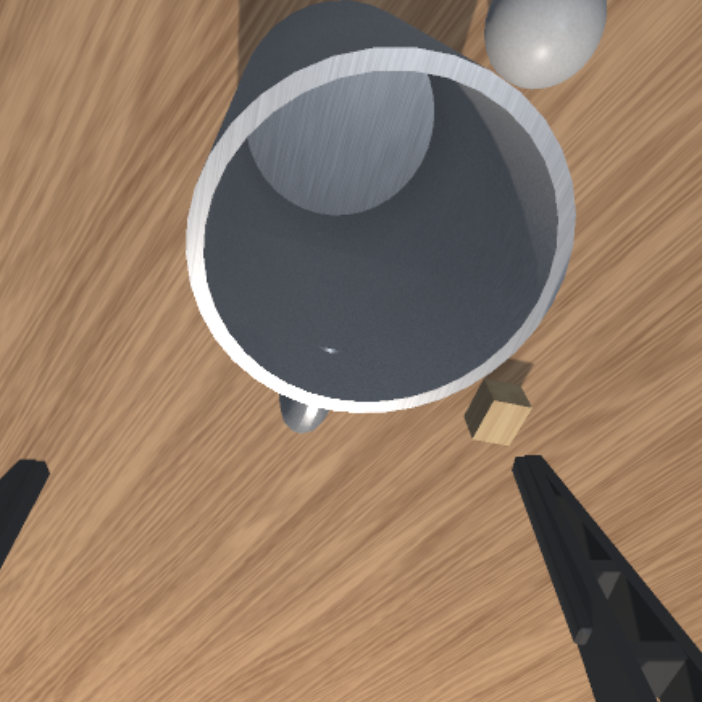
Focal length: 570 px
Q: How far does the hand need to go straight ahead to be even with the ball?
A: 3.7 in
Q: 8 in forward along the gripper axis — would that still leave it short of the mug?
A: no
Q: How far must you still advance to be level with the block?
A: 4.3 in
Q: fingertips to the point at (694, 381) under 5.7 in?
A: no
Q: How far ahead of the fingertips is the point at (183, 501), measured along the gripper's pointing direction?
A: 4.6 in
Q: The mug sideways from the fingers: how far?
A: right by 1.1 in
